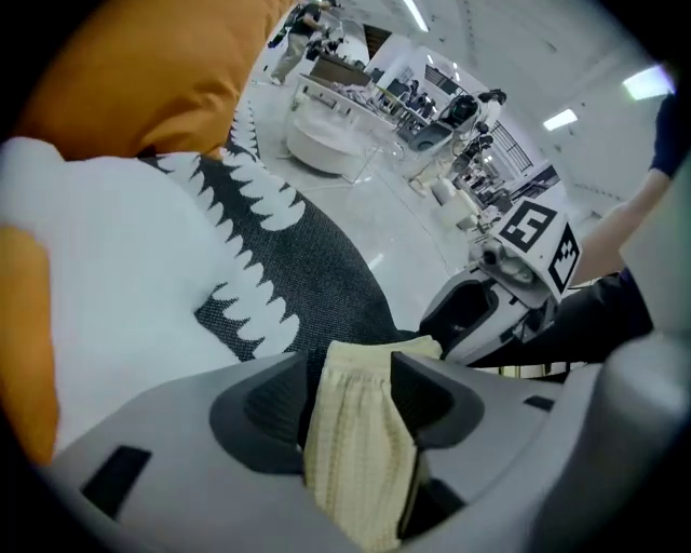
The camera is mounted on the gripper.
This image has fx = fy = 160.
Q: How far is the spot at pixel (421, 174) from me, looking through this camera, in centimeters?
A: ~153.9 cm.
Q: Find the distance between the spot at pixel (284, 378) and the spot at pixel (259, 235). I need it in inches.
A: ~3.9 in.
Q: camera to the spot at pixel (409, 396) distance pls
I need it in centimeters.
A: ~6.8 cm.
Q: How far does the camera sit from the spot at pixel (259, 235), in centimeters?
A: ~11.2 cm.
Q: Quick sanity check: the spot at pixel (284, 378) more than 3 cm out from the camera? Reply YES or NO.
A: YES.
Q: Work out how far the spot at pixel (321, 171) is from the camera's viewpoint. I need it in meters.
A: ~0.908 m.
